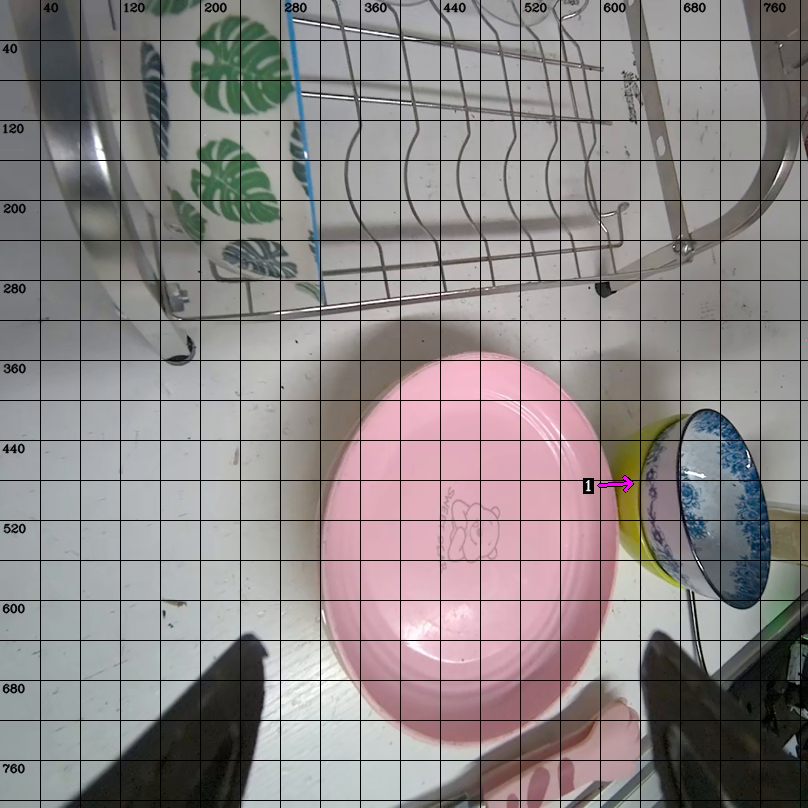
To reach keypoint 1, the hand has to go right.
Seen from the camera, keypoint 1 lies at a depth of 11.9 in.
